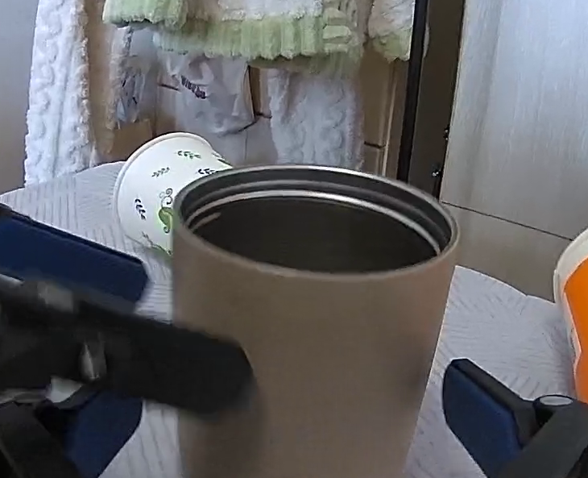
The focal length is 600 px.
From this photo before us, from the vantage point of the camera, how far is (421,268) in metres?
0.131

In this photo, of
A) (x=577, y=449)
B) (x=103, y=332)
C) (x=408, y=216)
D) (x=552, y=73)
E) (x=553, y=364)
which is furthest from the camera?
(x=552, y=73)

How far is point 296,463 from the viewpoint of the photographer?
5.72 inches

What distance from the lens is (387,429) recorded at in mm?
149

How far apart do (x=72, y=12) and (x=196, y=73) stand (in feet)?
1.506

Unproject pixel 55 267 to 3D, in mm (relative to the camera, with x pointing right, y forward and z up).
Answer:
(-76, 182, -9)

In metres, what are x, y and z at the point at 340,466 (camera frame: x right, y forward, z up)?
(0.012, 0.148, -0.059)

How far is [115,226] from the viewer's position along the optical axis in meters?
0.376

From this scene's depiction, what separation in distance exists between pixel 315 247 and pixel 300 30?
0.627 m

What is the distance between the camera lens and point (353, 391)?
0.450 ft

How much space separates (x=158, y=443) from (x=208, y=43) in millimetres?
641

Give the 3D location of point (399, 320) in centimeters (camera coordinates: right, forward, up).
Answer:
(2.4, 13.3, -1.8)

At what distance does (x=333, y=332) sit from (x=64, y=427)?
0.060 meters

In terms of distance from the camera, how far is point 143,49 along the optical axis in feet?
4.581

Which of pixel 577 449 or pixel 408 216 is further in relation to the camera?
pixel 408 216

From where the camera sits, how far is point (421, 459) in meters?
0.212

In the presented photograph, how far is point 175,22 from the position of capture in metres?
0.660

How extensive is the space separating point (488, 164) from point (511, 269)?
0.184 m

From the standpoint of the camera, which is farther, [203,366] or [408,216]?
[408,216]

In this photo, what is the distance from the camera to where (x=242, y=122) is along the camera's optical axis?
1375mm

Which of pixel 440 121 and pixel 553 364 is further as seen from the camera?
pixel 440 121

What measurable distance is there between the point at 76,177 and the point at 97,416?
0.365 meters

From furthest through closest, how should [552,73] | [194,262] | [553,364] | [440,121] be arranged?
[440,121], [552,73], [553,364], [194,262]
